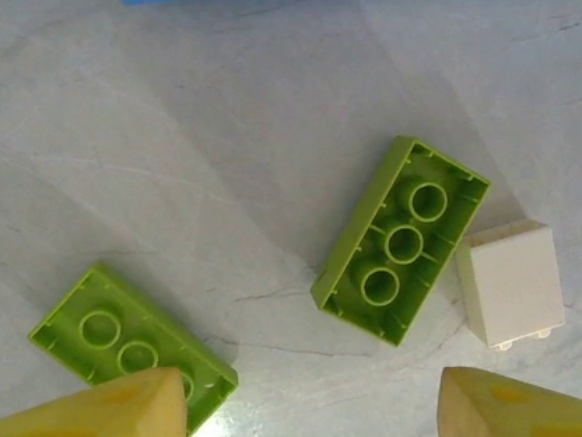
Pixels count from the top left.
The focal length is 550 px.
Once the photo is flipped top to bottom, which side of the frame holds the studs-up lime brick located at (126, 342), right or left? left
Turn the picture upside down. Is the studs-up lime brick located at (126, 342) now to the right or left of the upturned lime brick located at (402, 241)? right
If a spotlight sweeping sideways lit the tan brick located at (511, 283) first and then the upturned lime brick located at (402, 241), which way was it moving, left or right? left
Discarding the one that sits lower in the picture, which of the upturned lime brick located at (402, 241) or the studs-up lime brick located at (126, 342) is kept? the upturned lime brick
Which vertical rule-of-thirds line is the tan brick located at (511, 283) farther from: right or left? left
